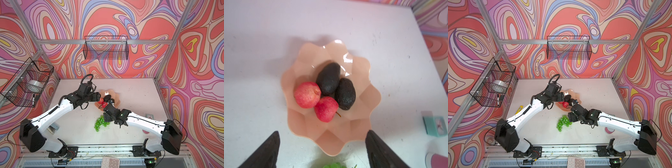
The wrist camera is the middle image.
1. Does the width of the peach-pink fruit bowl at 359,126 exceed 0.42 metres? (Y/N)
N
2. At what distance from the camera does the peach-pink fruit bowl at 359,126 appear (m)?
0.269 metres
